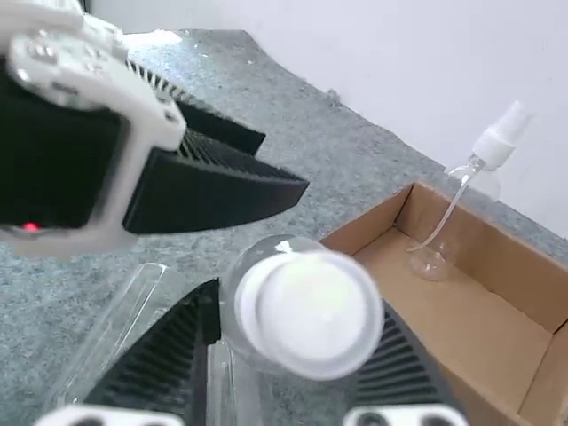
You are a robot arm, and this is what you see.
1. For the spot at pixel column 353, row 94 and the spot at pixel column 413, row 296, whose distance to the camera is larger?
the spot at pixel column 353, row 94
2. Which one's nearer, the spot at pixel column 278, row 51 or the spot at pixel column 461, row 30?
the spot at pixel column 461, row 30
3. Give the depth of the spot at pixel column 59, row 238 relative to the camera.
9.0 cm
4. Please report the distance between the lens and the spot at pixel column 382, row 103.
54.1 cm
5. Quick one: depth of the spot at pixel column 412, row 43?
48.9 cm
